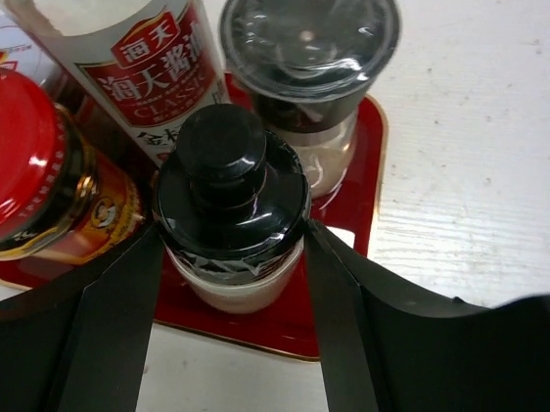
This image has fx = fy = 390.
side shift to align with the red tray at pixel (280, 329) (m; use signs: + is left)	-0.025
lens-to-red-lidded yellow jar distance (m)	0.121
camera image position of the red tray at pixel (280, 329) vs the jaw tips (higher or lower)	lower
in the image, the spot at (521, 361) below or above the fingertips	below
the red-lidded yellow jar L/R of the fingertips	left
